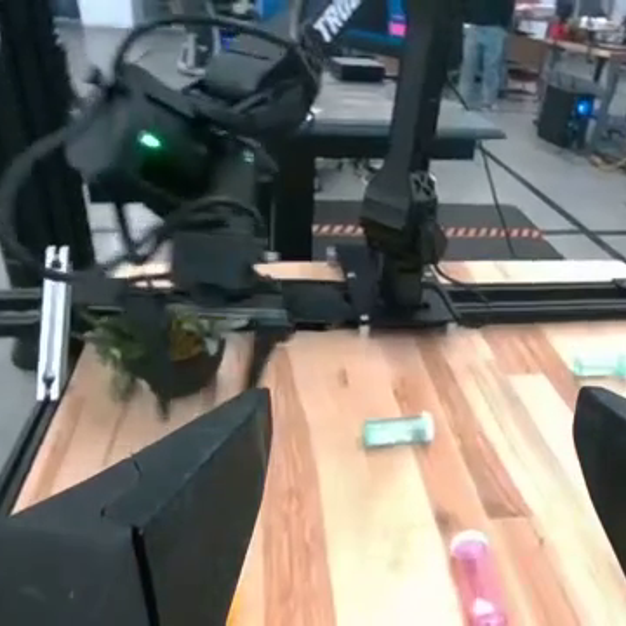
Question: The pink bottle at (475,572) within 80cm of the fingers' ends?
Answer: Yes.

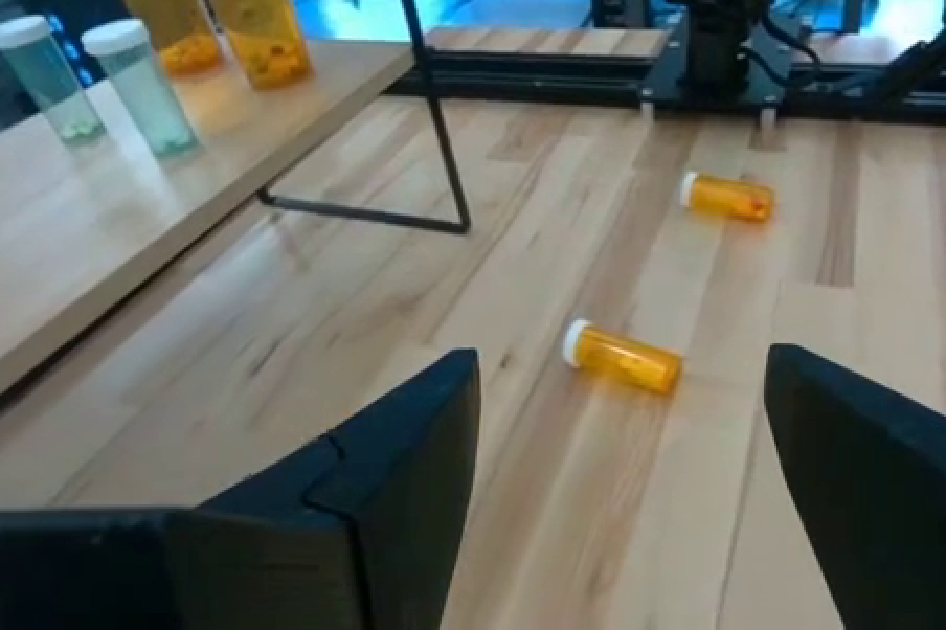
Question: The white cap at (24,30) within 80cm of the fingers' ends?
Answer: Yes.

